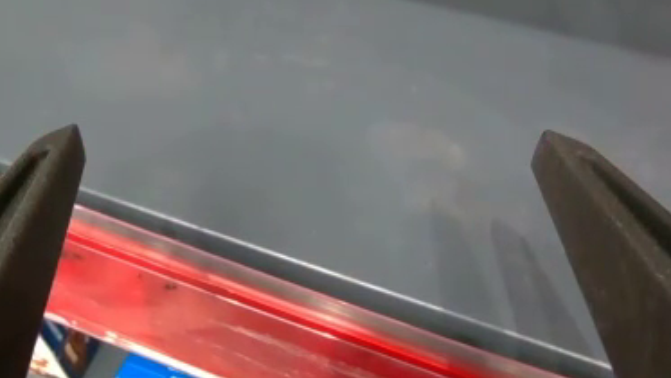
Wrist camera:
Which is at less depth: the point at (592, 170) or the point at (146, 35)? the point at (592, 170)
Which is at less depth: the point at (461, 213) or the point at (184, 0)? the point at (461, 213)
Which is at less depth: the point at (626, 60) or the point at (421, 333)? the point at (421, 333)
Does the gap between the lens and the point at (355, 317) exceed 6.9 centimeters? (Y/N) Y
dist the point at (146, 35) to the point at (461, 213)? about 12.9 centimeters
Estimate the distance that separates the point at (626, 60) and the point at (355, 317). about 14.3 centimeters
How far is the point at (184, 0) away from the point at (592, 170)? about 16.8 centimeters
